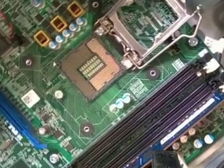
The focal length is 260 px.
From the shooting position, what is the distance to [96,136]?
23.0 centimetres

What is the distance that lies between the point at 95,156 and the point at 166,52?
0.108 metres

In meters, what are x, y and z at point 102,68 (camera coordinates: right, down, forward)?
(-0.008, -0.013, 0.222)

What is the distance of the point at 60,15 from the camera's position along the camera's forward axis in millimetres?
223

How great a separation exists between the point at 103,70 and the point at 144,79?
35mm

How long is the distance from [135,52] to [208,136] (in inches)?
3.70

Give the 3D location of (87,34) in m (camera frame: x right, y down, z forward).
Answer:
(-0.021, -0.042, 0.222)

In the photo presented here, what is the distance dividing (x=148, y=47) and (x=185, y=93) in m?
0.050

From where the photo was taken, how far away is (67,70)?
225 millimetres

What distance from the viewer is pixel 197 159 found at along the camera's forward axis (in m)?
0.232

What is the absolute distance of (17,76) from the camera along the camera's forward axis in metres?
0.233

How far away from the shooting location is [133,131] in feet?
0.723

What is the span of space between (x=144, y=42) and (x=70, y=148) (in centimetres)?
11.2

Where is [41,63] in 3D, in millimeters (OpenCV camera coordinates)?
(-59, -17, 230)

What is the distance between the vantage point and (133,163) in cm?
21.0

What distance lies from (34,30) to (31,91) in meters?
0.052

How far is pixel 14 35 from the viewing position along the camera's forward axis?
9.02 inches

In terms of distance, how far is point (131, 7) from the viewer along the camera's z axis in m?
0.216
